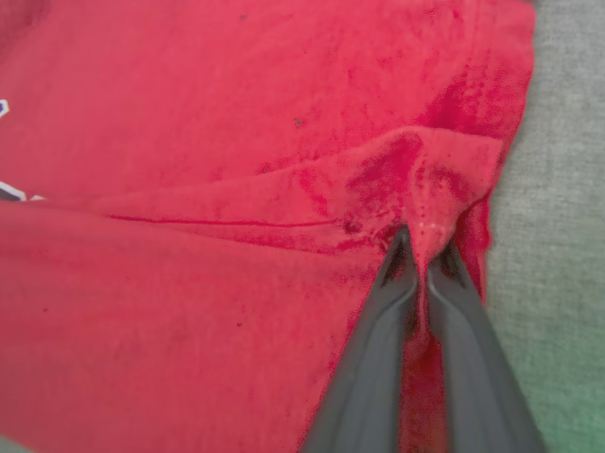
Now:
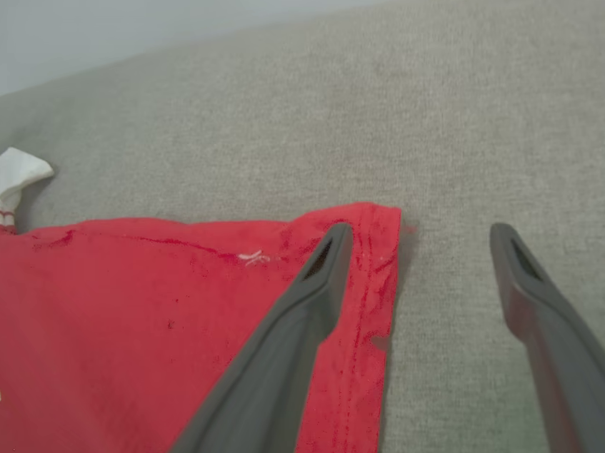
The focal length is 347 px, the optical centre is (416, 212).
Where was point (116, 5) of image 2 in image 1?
out of view
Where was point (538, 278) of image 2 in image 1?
on the gripper
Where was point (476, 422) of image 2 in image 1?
out of view
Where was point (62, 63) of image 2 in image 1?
out of view
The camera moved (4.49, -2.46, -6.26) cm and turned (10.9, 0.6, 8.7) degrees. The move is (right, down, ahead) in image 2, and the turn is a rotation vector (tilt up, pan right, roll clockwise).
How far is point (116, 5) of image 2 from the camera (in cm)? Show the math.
Same point in image 1: out of view, so can't triangulate
Estimated depth ≈ 46.9 cm
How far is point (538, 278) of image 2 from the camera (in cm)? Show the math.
Same point in image 1: it moves with the camera, so can't triangulate
Estimated depth ≈ 8.4 cm
